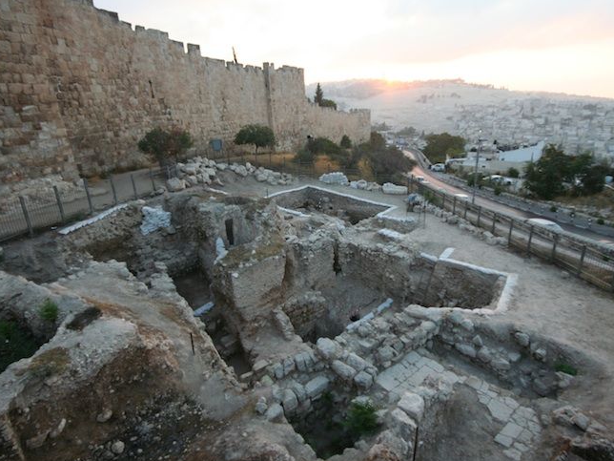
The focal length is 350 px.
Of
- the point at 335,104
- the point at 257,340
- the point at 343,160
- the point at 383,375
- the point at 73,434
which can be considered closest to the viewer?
the point at 73,434

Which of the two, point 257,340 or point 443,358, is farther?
point 257,340

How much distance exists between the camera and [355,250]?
1219 cm

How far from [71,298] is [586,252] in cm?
1214

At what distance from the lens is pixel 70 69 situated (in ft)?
48.7

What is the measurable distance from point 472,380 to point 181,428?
518 centimetres

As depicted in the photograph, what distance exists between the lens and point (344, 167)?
2461 centimetres

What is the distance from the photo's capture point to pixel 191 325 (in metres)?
7.49

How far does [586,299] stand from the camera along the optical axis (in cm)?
856

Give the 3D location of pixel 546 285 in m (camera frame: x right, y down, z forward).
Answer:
(6.59, 1.51, 9.25)

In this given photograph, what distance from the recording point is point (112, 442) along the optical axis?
4.70m

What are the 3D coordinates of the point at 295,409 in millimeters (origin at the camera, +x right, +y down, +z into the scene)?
(-189, 3140, 6300)

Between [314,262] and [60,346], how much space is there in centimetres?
733

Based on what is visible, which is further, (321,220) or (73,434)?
(321,220)

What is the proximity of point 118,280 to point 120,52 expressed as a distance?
526 inches

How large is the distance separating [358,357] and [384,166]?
72.4ft

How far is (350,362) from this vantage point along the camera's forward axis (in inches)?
271

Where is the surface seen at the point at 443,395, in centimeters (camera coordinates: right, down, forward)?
(232, 278, 587)

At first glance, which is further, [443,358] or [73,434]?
[443,358]

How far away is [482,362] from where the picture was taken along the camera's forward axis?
7.33 m

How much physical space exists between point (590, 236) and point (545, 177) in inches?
490

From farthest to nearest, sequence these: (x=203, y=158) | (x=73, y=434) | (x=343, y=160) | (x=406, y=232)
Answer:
(x=343, y=160) → (x=203, y=158) → (x=406, y=232) → (x=73, y=434)

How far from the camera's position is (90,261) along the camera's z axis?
1036 cm
